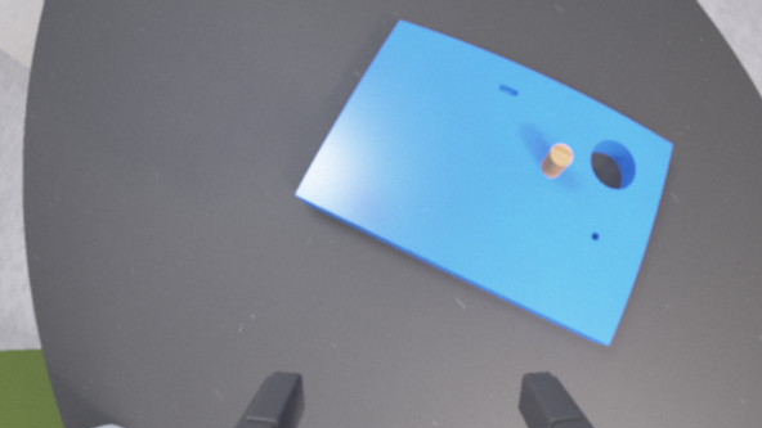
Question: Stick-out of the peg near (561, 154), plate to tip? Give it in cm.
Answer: 2 centimetres

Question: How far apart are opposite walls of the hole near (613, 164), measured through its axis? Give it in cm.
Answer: 3 centimetres

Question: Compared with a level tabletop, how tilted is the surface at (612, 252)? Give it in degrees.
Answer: 0°

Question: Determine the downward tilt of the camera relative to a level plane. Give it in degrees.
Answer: 76°

